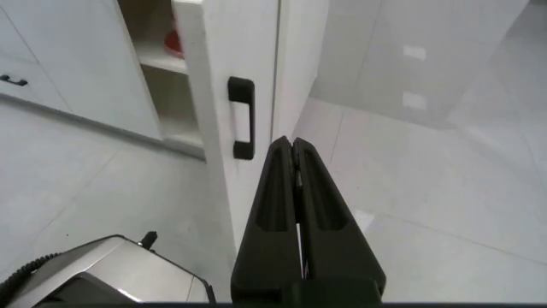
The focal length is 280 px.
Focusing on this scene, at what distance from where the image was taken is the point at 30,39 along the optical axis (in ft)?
2.754

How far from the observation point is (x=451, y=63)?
1.052 meters

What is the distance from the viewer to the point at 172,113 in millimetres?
1005

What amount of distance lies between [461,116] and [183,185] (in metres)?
1.168

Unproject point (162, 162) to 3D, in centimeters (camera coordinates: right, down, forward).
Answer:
(-39.9, 2.4, 102.2)

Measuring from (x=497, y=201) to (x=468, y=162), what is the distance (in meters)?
0.162

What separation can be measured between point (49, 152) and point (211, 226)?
0.733 metres

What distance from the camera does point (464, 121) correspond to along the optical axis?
115.6 cm

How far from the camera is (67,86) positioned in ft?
3.160

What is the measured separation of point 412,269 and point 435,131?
1.945 ft

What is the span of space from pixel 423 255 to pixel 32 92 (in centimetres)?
153.8

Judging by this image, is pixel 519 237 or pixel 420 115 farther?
pixel 420 115

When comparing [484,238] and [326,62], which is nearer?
[484,238]

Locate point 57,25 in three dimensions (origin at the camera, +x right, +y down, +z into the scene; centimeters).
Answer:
(-58.1, -35.9, 74.8)

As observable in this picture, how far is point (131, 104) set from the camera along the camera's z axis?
901mm

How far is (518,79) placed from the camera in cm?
132.2

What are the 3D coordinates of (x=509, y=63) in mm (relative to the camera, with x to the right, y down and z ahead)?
(1224, -477, 1400)

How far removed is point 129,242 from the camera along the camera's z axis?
57.5 cm

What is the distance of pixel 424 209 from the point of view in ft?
3.013

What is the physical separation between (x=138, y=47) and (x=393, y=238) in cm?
95.1
